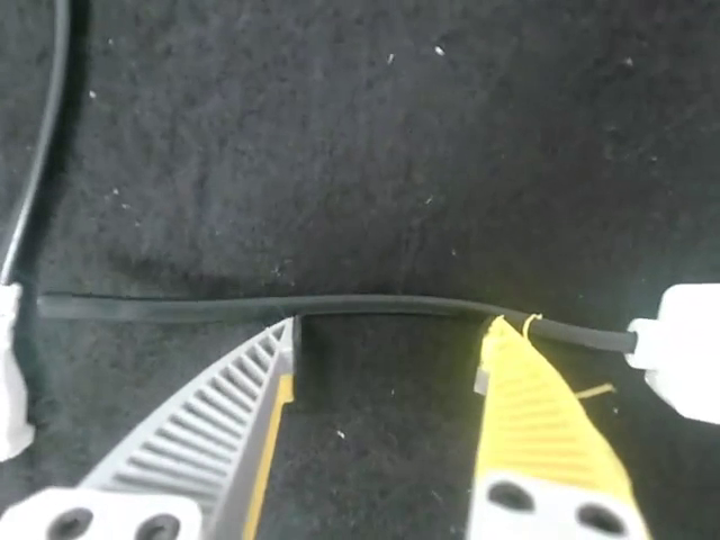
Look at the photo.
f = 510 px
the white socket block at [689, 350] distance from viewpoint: 111 millimetres
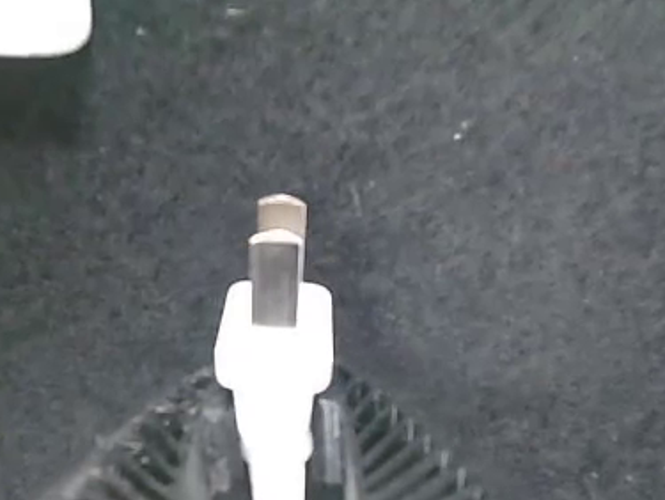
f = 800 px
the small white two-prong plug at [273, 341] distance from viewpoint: 110 millimetres
